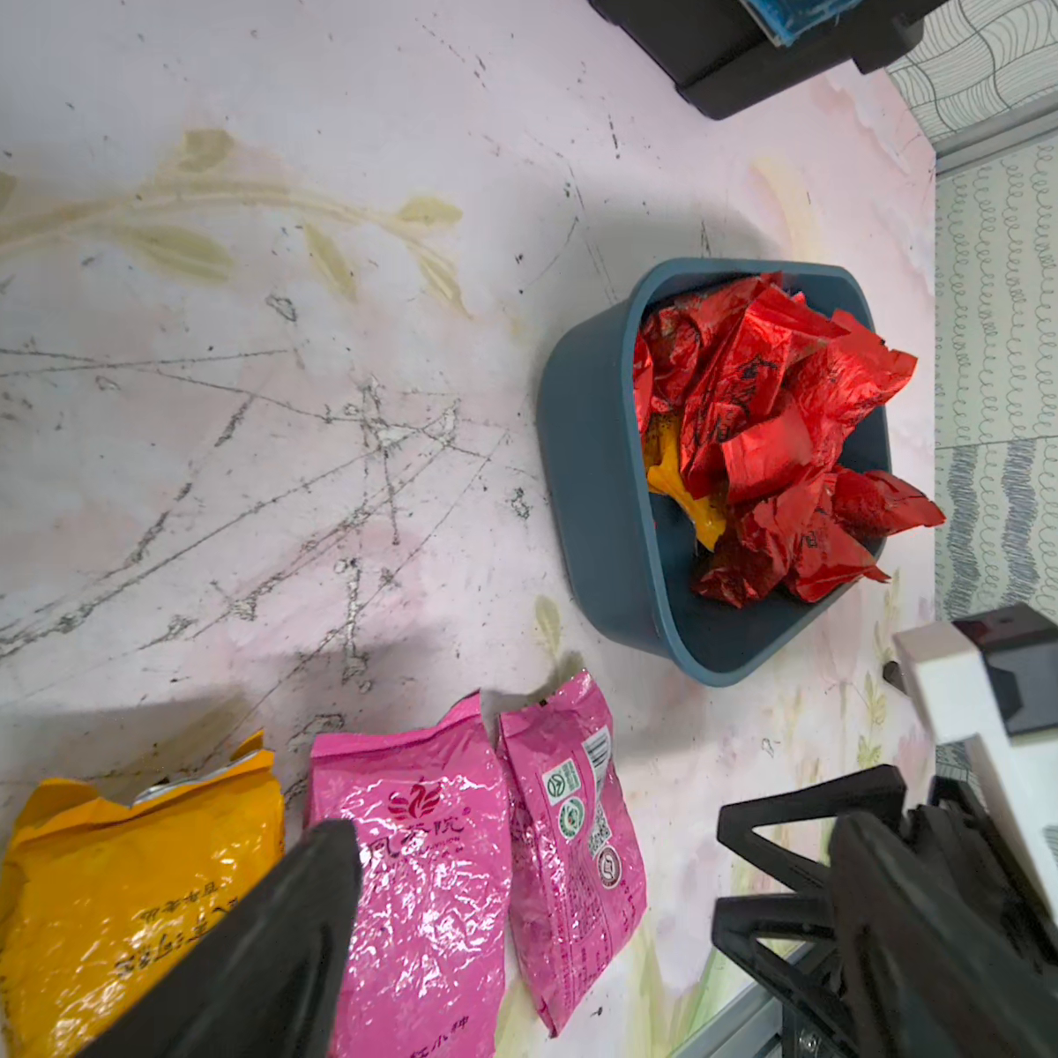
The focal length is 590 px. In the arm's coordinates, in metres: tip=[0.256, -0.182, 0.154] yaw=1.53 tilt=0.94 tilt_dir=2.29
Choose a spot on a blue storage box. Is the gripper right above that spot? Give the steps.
Blue storage box: pixel (625, 531)
Spot straight below the gripper: (326, 733)
Error right in the image ~ 0.096 m
Error up in the image ~ 0.060 m
Image right, in the arm's axes = (cos(yaw), sin(yaw)) = (cos(1.53), sin(1.53)) = (0.041, 0.999)
Image up, in the arm's axes = (-sin(yaw), cos(yaw)) = (-0.999, 0.041)
Move = error right * image right + error up * image up = 0.096 * (0.041, 0.999) + 0.060 * (-0.999, 0.041) = (-0.056, 0.098) m
New position = tip + move = (0.256, -0.182) + (-0.056, 0.098) = (0.200, -0.084) m
Distance to move = sqrt((-0.056)**2 + 0.098**2) = 0.113 m
Lined up (within 0.02 m)? 0.113 >= 0.02, so no
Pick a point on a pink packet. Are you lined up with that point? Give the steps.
Pink packet: pixel (578, 872)
Spot straight below the gripper: (326, 733)
Error right in the image ~ 0.103 m
Error up in the image ~ -0.066 m
Image right, in the arm's axes = (cos(yaw), sin(yaw)) = (cos(1.53), sin(1.53)) = (0.041, 0.999)
Image up, in the arm's axes = (-sin(yaw), cos(yaw)) = (-0.999, 0.041)
Move = error right * image right + error up * image up = 0.103 * (0.041, 0.999) + (-0.066) * (-0.999, 0.041) = (0.070, 0.100) m
New position = tip + move = (0.256, -0.182) + (0.070, 0.100) = (0.326, -0.082) m
Distance to move = sqrt(0.070**2 + 0.100**2) = 0.122 m
Lined up (within 0.02 m)? 0.122 >= 0.02, so no
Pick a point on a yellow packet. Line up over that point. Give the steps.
Yellow packet: pixel (120, 879)
Spot straight below the gripper: (326, 733)
Error right in the image ~ -0.047 m
Error up in the image ~ -0.022 m
Image right, in the arm's axes = (cos(yaw), sin(yaw)) = (cos(1.53), sin(1.53)) = (0.041, 0.999)
Image up, in the arm's axes = (-sin(yaw), cos(yaw)) = (-0.999, 0.041)
Move = error right * image right + error up * image up = -0.047 * (0.041, 0.999) + (-0.022) * (-0.999, 0.041) = (0.020, -0.048) m
New position = tip + move = (0.256, -0.182) + (0.020, -0.048) = (0.276, -0.230) m
Distance to move = sqrt(0.020**2 + (-0.048)**2) = 0.052 m
Lined up to begin with (within 0.02 m)? 0.052 >= 0.02, so no
